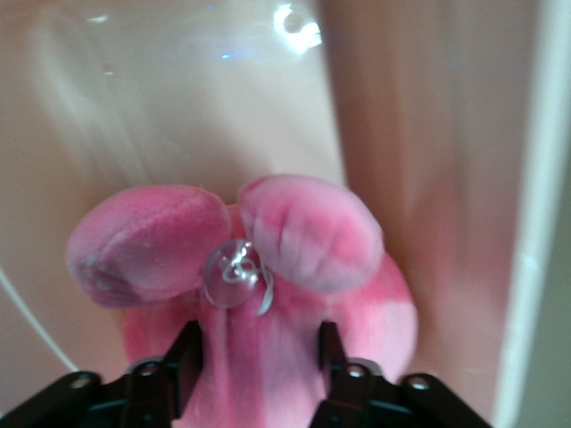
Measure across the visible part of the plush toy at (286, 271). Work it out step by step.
Physical size ≈ 13.6 cm
Edge pixels: (127, 353), (378, 224)
Size in the image = √((378 - 127)² + (353 - 224)²) = 282 px
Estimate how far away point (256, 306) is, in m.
0.151
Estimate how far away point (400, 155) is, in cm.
25.7
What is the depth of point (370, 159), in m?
0.256
